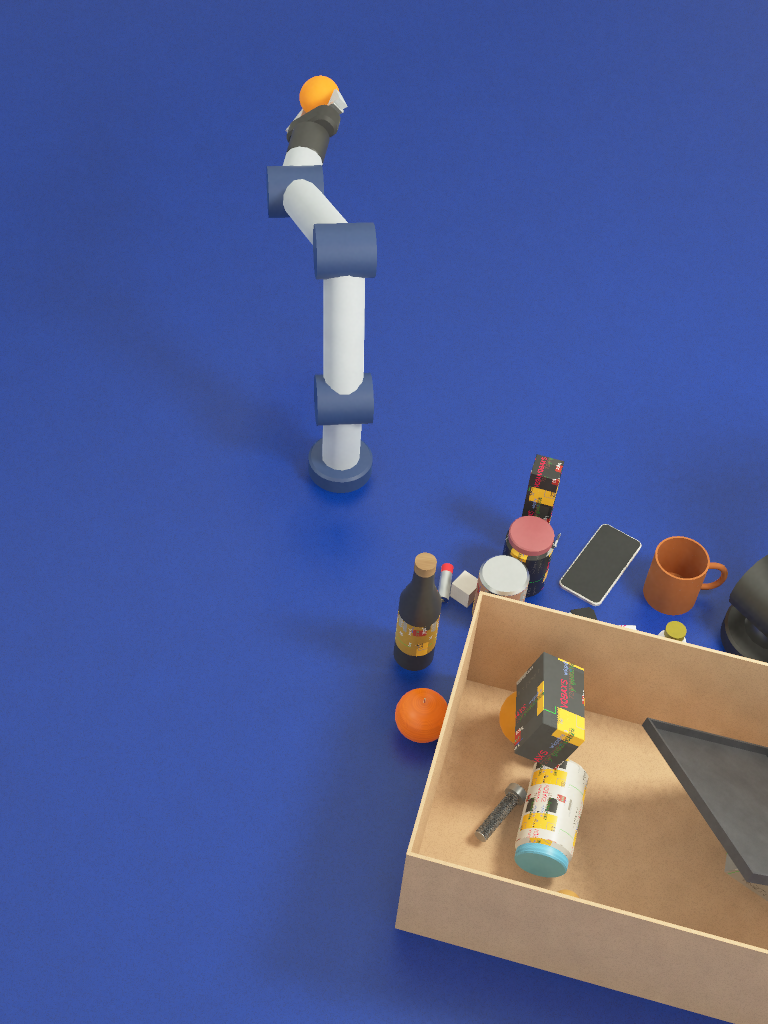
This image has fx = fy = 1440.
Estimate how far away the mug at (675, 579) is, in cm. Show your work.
True size: about 12.1 cm
Opposite edges: (651, 606), (704, 548)
Apparent size = sqrt((704 - 651)^2 + (606 - 548)^2) = 79 px
Distance from the camera = focal length * true size / apparent size = 1440 * 12.1 / 79 = 220.6 cm
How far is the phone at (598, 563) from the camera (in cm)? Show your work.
True size: about 7.1 cm
Opposite edges: (581, 551), (618, 577)
Apparent size = sqrt((618 - 581)^2 + (577 - 551)^2) = 45 px
Distance from the camera = focal length * true size / apparent size = 1440 * 7.1 / 45 = 227.2 cm
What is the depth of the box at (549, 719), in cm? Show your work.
True size: about 14.8 cm
Opposite edges: (548, 766), (552, 655)
Apparent size = sqrt((552 - 548)^2 + (766 - 655)^2) = 111 px
Distance from the camera = focal length * true size / apparent size = 1440 * 14.8 / 111 = 192.0 cm
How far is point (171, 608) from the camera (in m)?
2.169
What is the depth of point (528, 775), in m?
2.023
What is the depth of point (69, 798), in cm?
196.5
